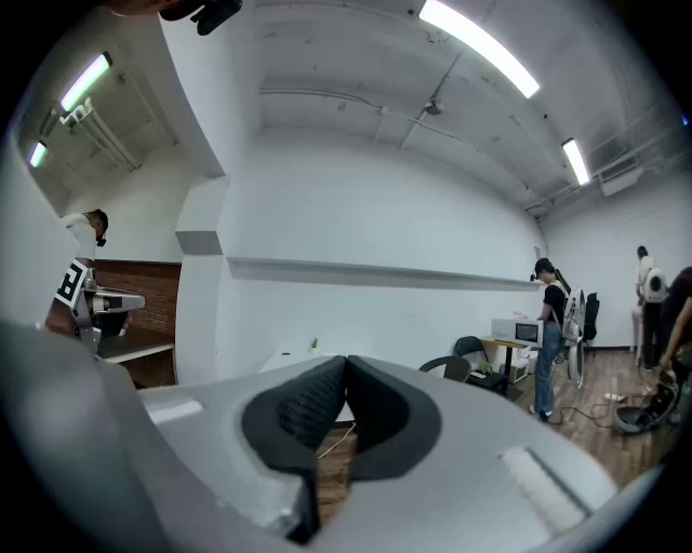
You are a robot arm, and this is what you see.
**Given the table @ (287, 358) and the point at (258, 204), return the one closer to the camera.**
The table @ (287, 358), I think.

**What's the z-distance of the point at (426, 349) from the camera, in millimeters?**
About 1466 mm from the camera.

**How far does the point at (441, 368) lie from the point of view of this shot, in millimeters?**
I'd say 1323 mm.

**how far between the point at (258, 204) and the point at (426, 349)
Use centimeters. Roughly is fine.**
It's about 210 cm.

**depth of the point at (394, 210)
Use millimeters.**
About 1508 mm.

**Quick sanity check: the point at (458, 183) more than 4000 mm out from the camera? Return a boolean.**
False

